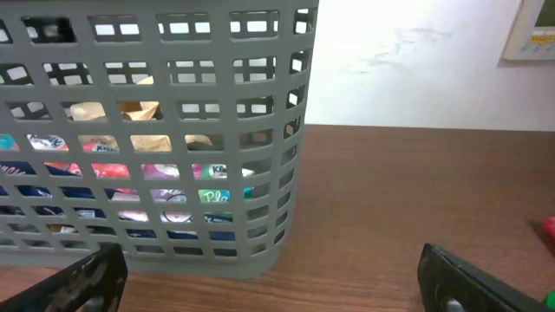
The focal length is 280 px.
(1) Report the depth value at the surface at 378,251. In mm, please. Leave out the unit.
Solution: 307
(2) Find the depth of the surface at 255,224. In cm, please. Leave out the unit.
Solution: 22.7
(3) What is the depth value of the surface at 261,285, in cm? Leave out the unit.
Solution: 27.3
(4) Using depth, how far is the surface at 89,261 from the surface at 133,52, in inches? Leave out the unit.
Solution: 4.0
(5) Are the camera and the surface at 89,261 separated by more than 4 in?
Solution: no
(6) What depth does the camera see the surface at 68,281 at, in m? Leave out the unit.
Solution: 0.068
